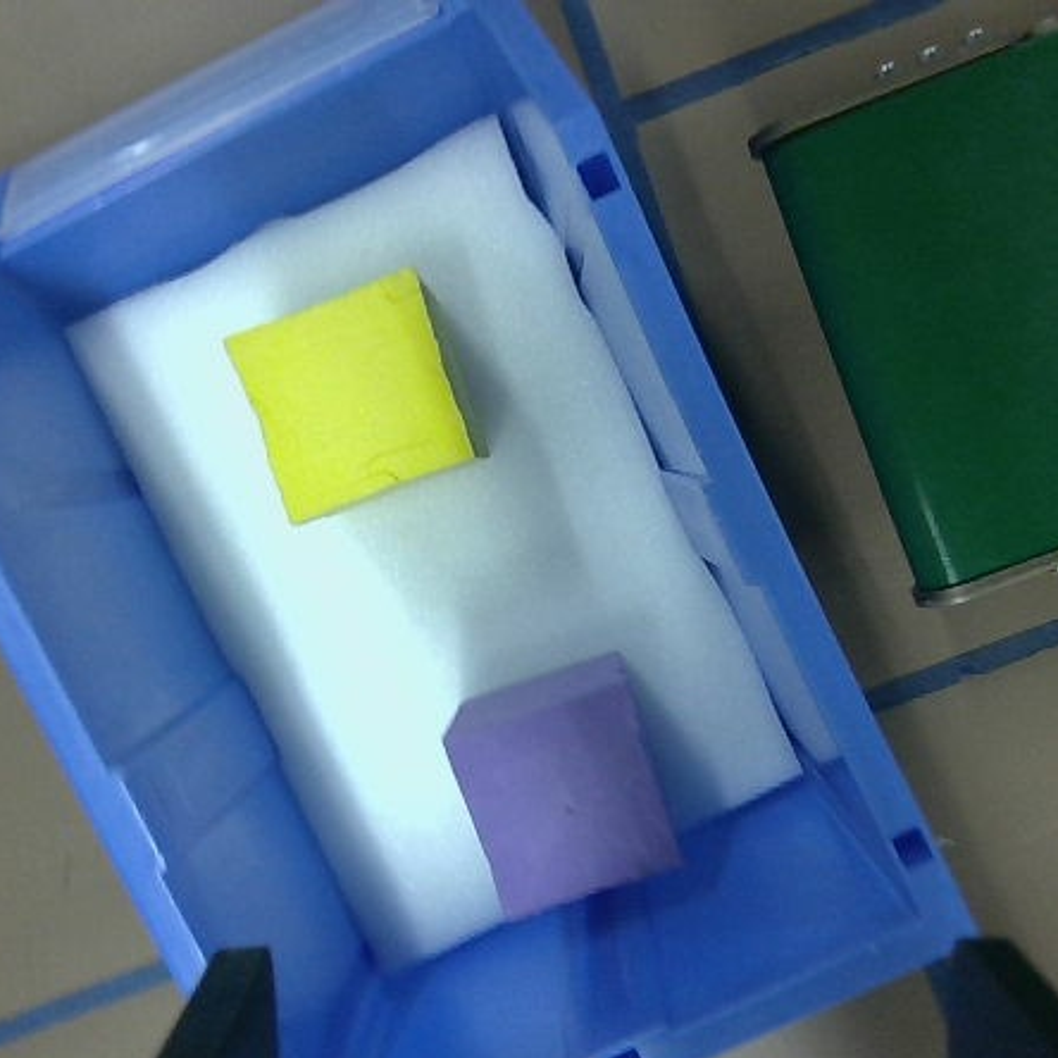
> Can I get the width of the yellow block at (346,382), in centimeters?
5.8 cm
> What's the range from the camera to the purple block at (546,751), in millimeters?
336 mm
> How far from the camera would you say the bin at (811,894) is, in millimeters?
326 mm
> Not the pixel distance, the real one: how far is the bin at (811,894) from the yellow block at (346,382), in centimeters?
20.6 cm
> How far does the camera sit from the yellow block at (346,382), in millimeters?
331 mm
